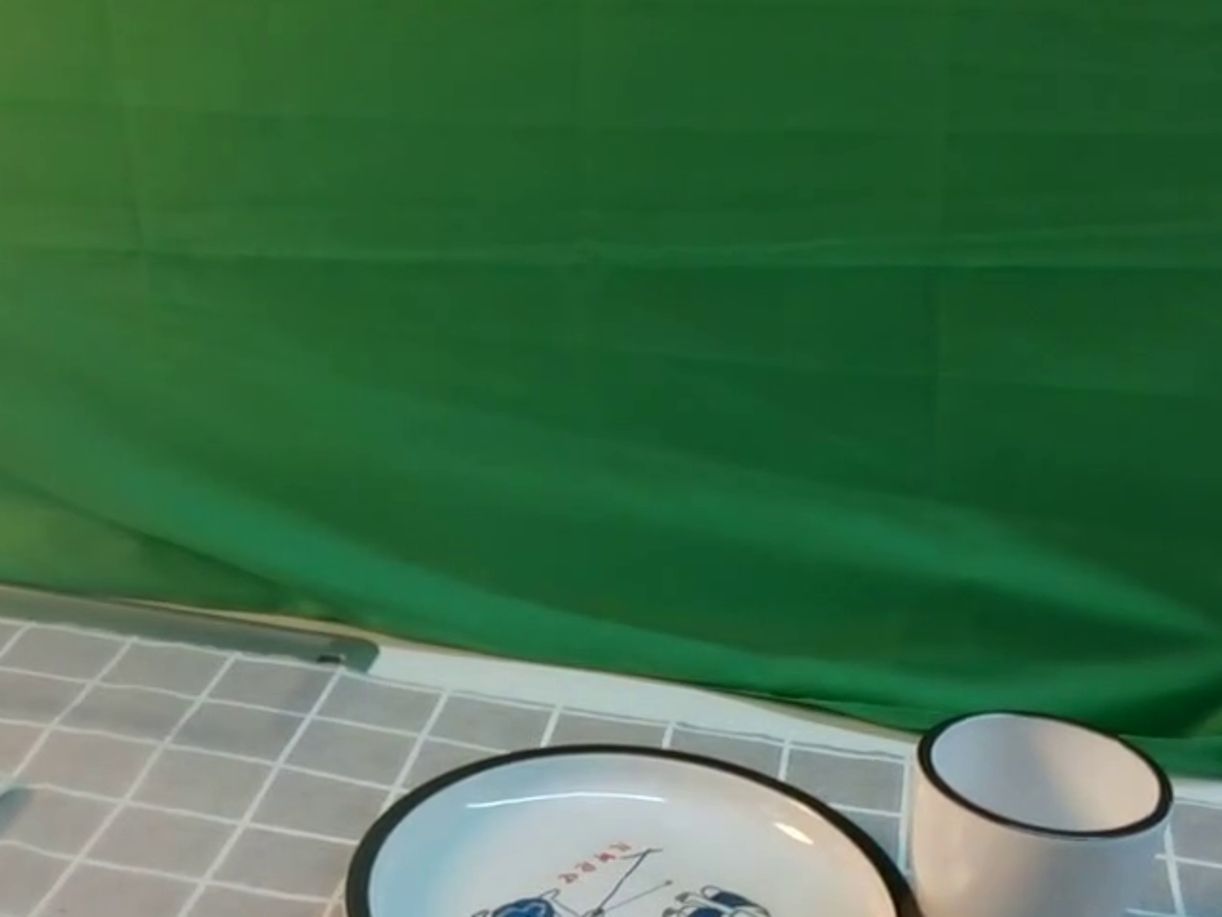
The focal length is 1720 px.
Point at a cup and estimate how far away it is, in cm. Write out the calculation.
Location: (1040, 811)
Edges: (912, 845), (1158, 869)
Span in the image = √((1158 − 912)² + (869 − 845)²) = 247 px
True span ≈ 7.4 cm
Distance from the camera = focal length × true span / span in the image = 1720 × 7.4 / 247 = 51.5 cm
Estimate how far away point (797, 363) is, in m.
0.684
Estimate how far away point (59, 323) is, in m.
0.758
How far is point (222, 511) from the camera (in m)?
0.773
